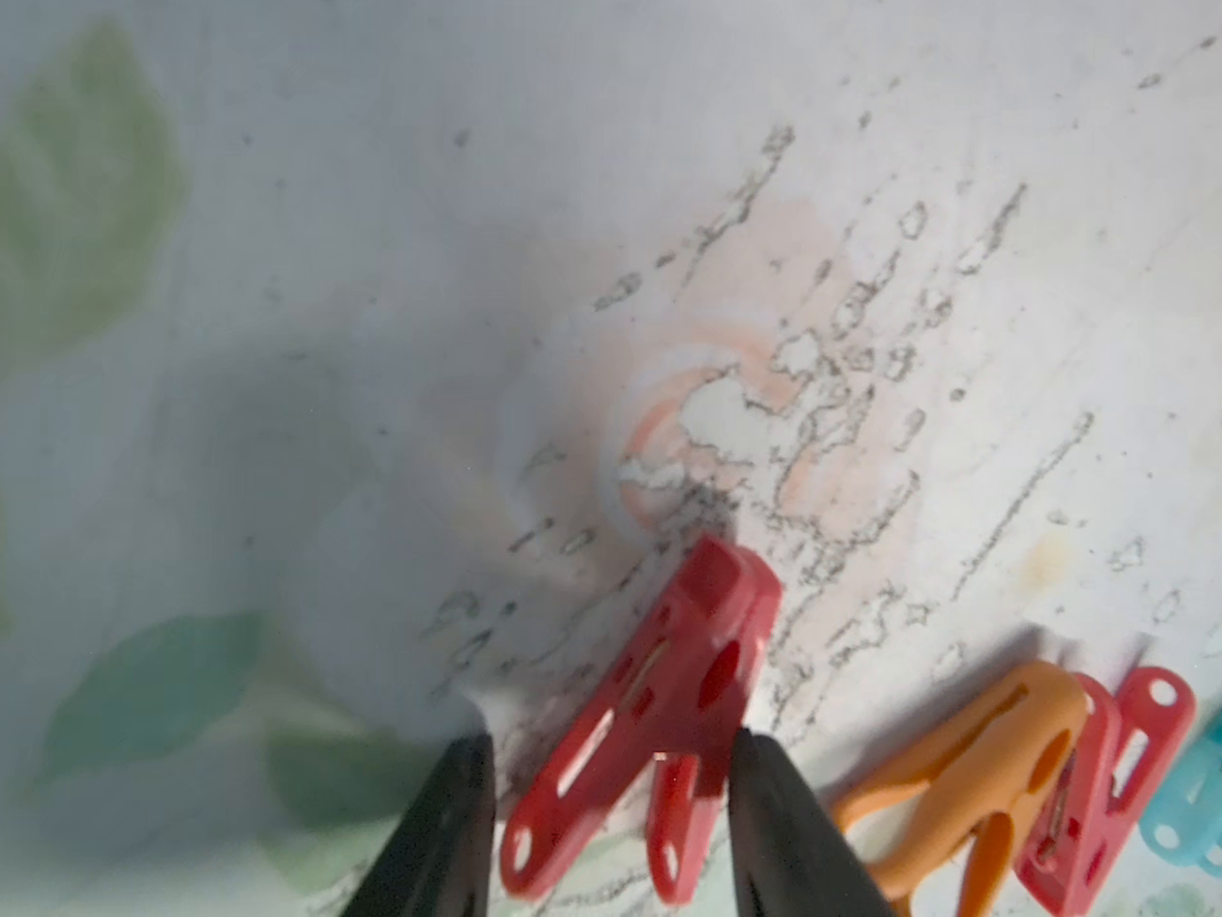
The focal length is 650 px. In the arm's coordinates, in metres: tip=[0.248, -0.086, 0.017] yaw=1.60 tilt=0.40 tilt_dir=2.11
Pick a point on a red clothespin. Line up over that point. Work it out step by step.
Red clothespin: pixel (665, 691)
Going straight down, the gripper lands at: (610, 740)
Offset right in the image ≈ 0.006 m
Offset up in the image ≈ 0.011 m
Image right, in the arm's axes = (cos(yaw), sin(yaw)) = (cos(1.60), sin(1.60)) = (-0.029, 1.000)
Image up, in the arm's axes = (-sin(yaw), cos(yaw)) = (-1.000, -0.029)
Move = offset right * image right + offset up * image up = 0.006 * (-0.029, 1.000) + 0.011 * (-1.000, -0.029) = (-0.011, 0.006) m
New position = tip + move = (0.248, -0.086) + (-0.011, 0.006) = (0.237, -0.080) m
Distance to move = sqrt((-0.011)^2 + 0.006^2) = 0.013 m
Lined up before the move (within 0.02 m)? 0.013 < 0.02, so yes
